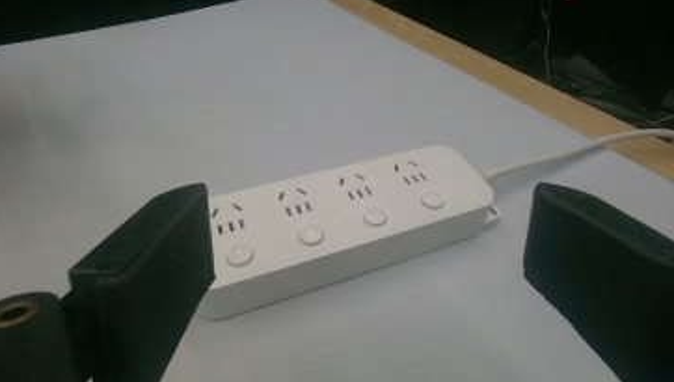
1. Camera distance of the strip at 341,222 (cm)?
25
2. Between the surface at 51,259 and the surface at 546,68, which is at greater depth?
surface at 546,68
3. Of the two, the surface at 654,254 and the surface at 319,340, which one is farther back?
surface at 319,340
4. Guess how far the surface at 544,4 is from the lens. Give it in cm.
173
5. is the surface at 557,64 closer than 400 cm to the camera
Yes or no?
yes
